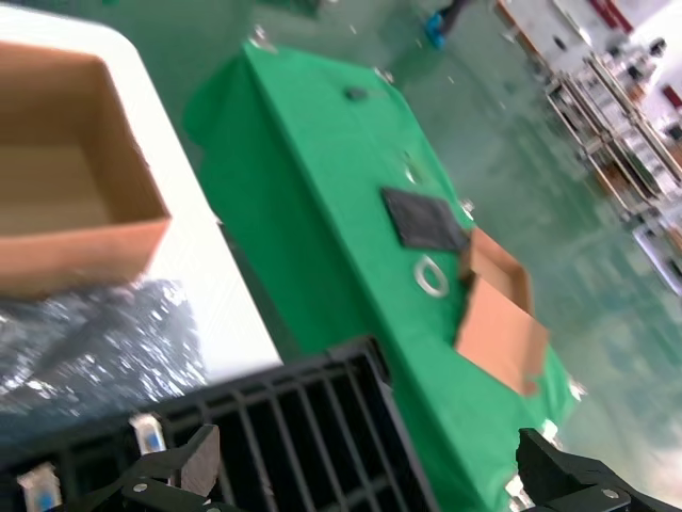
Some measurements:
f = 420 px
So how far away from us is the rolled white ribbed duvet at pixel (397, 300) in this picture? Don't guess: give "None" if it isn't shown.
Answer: None
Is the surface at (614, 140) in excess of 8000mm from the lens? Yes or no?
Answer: No
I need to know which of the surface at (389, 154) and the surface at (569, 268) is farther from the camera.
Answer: The surface at (569, 268)
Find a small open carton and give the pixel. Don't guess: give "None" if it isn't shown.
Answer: (496, 309)
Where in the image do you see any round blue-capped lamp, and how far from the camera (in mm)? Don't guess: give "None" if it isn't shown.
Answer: None
